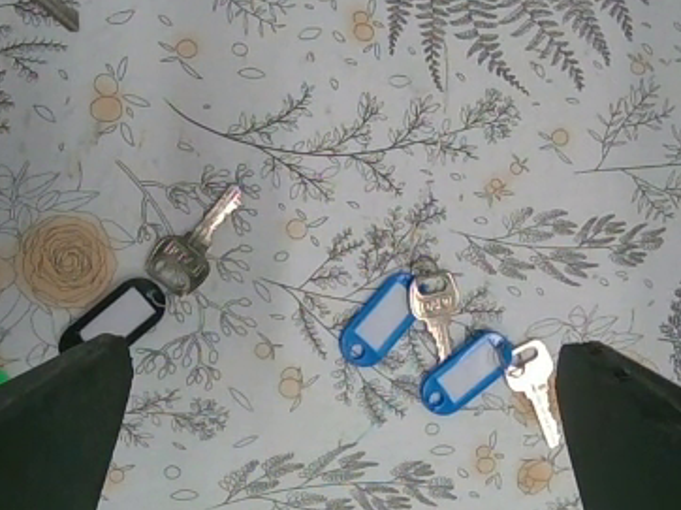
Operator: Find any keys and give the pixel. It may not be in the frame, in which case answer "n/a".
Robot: (467, 373)
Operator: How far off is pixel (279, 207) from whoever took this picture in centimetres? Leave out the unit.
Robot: 32.0
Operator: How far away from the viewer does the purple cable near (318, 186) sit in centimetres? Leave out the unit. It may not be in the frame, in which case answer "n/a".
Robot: n/a
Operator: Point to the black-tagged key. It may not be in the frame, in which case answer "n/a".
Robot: (113, 317)
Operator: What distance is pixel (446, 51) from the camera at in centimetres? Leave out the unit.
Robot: 33.6
